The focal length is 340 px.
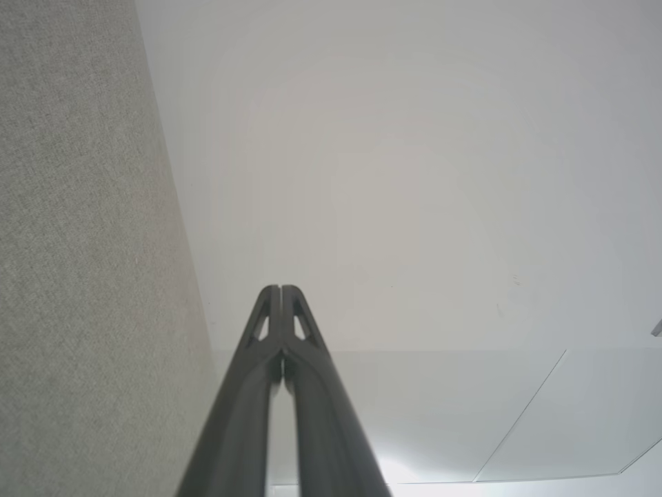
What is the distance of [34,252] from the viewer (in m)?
0.16

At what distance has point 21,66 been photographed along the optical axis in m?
0.15

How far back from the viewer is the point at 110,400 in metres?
0.23

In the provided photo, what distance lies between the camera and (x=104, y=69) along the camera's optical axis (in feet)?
0.74

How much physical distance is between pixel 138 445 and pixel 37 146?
26.0 cm

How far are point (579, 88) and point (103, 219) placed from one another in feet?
1.90

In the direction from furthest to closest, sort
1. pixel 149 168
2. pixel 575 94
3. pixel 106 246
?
pixel 575 94, pixel 149 168, pixel 106 246

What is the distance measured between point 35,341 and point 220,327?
23.59 inches

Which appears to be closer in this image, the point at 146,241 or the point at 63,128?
the point at 63,128

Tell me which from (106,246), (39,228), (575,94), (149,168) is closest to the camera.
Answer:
(39,228)

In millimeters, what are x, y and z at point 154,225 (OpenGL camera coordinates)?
(-175, 22, -317)

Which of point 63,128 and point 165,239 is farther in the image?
point 165,239

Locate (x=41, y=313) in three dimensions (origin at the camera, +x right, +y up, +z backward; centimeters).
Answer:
(-15.7, -3.6, -16.4)

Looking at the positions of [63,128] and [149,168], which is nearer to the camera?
[63,128]

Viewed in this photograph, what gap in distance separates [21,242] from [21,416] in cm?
9.0

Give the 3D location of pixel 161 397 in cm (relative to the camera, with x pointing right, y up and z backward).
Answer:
(-17.4, -15.5, -33.1)

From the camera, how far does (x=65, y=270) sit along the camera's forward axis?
0.18 metres

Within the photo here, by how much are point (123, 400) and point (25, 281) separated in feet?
0.48

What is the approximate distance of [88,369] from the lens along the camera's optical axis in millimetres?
206

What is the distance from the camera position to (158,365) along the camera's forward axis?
0.32 m

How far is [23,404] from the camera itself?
153 mm

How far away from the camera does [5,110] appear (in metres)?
0.14

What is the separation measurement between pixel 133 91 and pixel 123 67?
0.070ft
